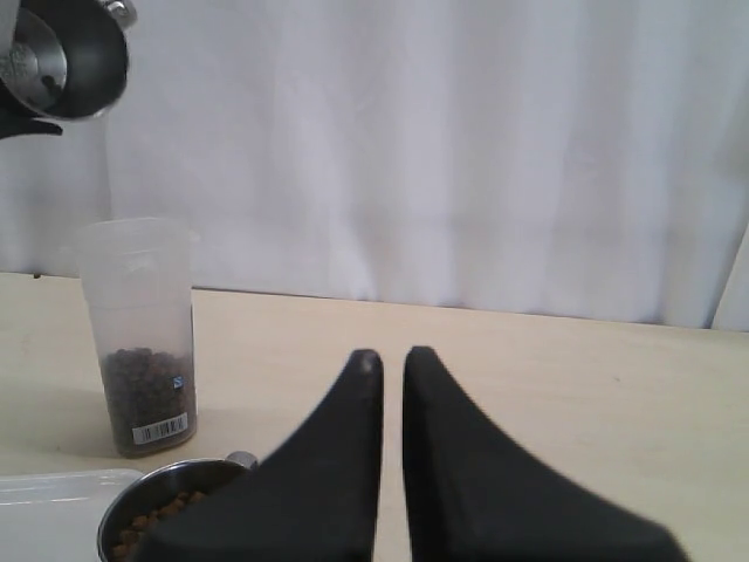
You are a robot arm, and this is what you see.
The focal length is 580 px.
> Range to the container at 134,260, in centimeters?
37 cm
